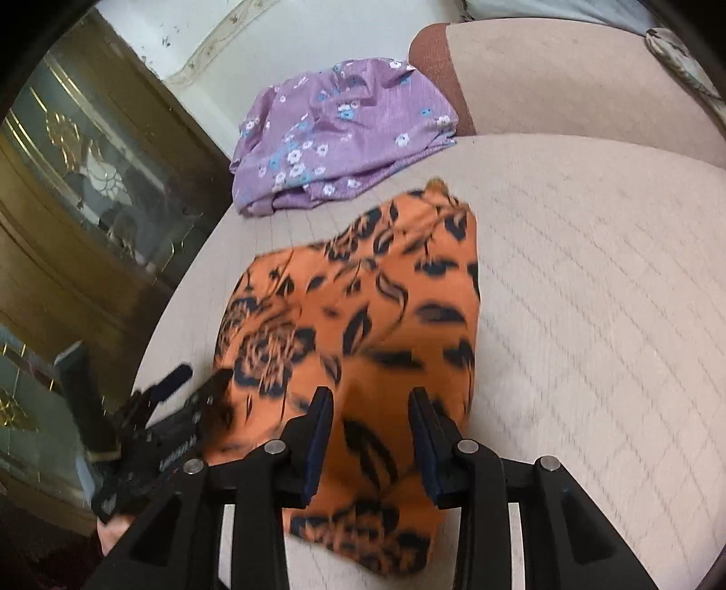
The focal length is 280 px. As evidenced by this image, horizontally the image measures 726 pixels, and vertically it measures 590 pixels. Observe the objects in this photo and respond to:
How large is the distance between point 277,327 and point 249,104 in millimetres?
1222

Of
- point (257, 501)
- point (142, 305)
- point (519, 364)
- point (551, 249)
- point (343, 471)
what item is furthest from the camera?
point (142, 305)

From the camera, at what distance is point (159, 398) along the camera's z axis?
216 millimetres

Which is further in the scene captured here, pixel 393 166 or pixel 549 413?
pixel 393 166

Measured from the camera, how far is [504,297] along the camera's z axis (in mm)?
193

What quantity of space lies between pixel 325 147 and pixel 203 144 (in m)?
0.829

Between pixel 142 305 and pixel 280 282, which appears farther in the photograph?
pixel 142 305

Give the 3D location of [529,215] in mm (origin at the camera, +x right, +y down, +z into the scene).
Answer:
(161, -100, 226)

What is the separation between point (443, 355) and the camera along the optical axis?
0.140 metres

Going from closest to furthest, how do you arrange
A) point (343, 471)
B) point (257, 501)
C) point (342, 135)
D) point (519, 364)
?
point (257, 501), point (343, 471), point (519, 364), point (342, 135)

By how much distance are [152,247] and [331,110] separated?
0.842 meters

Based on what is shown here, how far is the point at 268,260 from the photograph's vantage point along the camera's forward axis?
0.277m

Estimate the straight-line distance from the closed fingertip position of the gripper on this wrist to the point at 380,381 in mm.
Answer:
15

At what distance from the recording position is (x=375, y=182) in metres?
0.389

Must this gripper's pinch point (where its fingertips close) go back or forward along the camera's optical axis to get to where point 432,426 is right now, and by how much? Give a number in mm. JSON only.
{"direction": "back", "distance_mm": 43}

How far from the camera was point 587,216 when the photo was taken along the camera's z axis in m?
0.188

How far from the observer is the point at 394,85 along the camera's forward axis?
411 millimetres

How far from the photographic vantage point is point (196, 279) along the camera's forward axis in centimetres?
47.9

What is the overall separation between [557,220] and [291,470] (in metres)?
0.278

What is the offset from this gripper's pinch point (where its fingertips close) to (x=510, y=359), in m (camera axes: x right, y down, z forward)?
(0.095, -0.008, 0.037)

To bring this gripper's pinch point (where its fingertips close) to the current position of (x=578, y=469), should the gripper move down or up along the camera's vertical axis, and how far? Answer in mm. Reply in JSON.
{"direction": "down", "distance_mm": 44}

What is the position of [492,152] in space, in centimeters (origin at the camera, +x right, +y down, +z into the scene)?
(18.7, -24.3, 32.8)

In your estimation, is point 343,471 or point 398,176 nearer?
point 343,471

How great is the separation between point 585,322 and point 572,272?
46 mm

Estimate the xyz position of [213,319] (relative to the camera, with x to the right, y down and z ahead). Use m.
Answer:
(-0.214, 0.003, 0.348)

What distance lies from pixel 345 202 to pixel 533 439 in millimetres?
371

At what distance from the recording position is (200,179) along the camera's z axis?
0.888 meters
